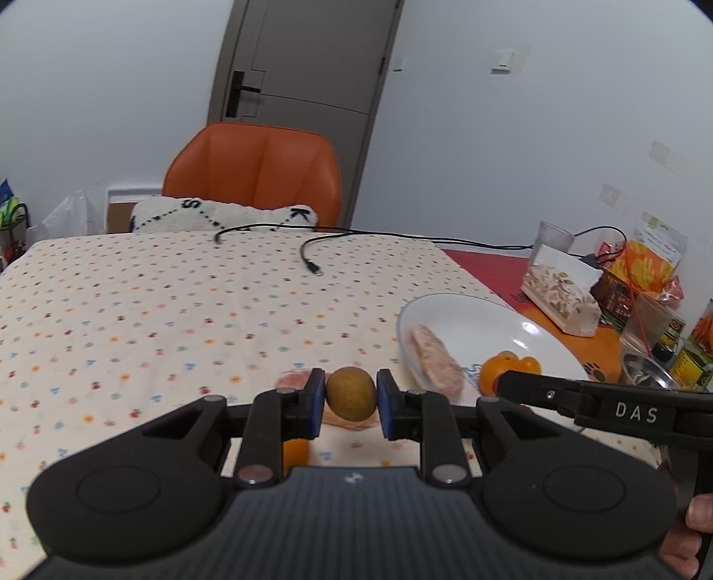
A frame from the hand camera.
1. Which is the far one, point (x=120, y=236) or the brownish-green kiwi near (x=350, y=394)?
point (x=120, y=236)
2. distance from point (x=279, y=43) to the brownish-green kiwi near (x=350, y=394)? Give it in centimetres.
171.4 cm
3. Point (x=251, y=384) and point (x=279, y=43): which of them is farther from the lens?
point (x=279, y=43)
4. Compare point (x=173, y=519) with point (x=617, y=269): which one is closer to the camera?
point (x=173, y=519)
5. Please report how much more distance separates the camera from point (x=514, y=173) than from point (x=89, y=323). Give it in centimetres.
70.5 cm
